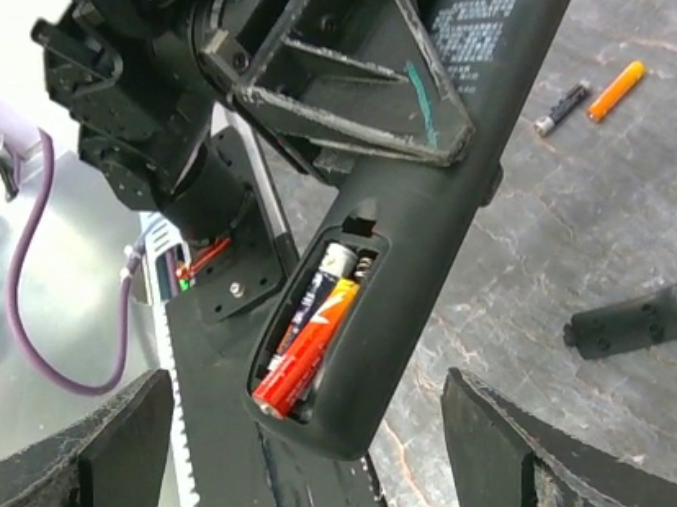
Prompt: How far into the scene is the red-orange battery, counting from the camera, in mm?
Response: 174 millimetres

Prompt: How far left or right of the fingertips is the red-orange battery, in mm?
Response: left 5 millimetres

